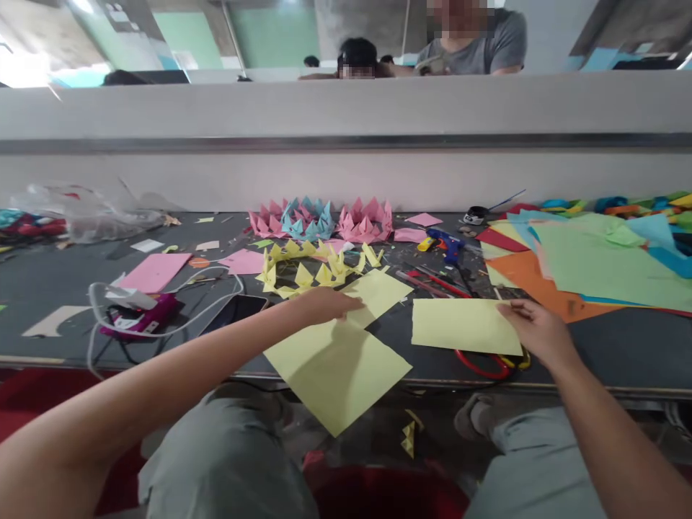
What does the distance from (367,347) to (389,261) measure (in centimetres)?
25.6

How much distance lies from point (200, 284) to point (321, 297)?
311 mm

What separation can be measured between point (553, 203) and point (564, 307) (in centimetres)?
45.0

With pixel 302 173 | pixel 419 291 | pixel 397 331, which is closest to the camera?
pixel 397 331

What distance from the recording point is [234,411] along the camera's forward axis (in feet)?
1.03

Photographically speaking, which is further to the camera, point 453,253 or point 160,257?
point 160,257

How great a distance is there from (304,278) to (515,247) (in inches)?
20.35

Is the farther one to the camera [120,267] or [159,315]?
[120,267]

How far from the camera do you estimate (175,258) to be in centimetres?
56.4

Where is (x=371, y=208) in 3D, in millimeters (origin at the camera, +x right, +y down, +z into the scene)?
(74, -190, 638)

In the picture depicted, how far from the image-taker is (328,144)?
0.87 meters

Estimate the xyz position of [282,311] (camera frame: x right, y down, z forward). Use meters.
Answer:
(-0.077, 0.085, 0.282)

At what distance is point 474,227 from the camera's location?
2.051ft

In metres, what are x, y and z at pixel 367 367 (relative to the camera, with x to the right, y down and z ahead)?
(0.032, 0.206, 0.328)

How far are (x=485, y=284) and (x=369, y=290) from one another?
239 millimetres

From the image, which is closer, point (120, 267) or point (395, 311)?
point (395, 311)

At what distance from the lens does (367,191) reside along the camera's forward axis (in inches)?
28.84

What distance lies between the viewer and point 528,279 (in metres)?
0.47

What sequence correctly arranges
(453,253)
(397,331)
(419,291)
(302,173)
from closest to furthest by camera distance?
(397,331), (419,291), (453,253), (302,173)

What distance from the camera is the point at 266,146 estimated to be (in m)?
0.86

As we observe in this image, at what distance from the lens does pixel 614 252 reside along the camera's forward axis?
1.614 feet

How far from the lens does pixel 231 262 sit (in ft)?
1.78

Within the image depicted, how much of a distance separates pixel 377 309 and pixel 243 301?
9.83 inches
